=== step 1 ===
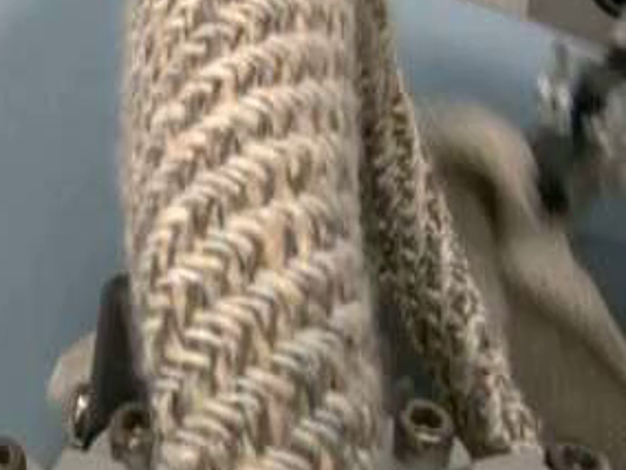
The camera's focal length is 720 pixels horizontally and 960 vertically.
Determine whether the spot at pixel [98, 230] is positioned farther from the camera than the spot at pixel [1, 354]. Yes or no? Yes.
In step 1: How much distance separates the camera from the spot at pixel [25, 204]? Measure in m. Roughly 0.702 metres.
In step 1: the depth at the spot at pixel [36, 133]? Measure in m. Roughly 0.716 metres.
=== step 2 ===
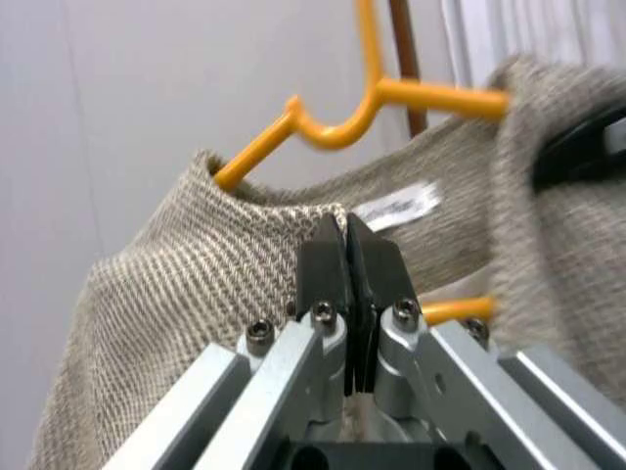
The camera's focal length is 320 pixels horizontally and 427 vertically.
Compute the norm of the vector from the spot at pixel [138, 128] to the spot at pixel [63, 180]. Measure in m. Roughly 0.142 metres.
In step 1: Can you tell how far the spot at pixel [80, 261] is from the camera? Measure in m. Roughly 0.783 metres.
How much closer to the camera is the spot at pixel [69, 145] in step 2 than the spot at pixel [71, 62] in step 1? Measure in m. 0.207 metres.
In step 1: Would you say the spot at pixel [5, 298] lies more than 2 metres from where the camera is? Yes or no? No.
